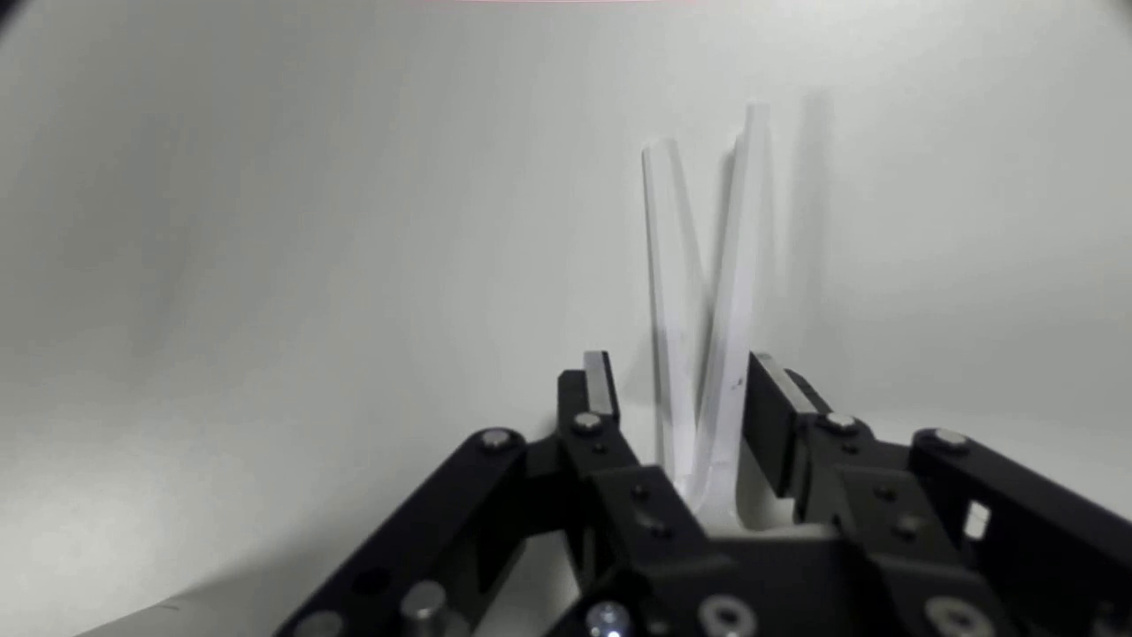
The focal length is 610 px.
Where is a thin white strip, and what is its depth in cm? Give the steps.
Location: (666, 191)
Endpoints: (663, 140), (685, 492)
Span in the image = sqrt((685 - 663)^2 + (492 - 140)^2) = 353 px
Physical span: about 10.2 cm
Depth = focal length * physical span / span in the image = 610 * 10.2 / 353 = 17.6 cm
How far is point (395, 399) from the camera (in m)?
0.19
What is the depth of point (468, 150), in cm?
18.8
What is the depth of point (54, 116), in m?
0.21
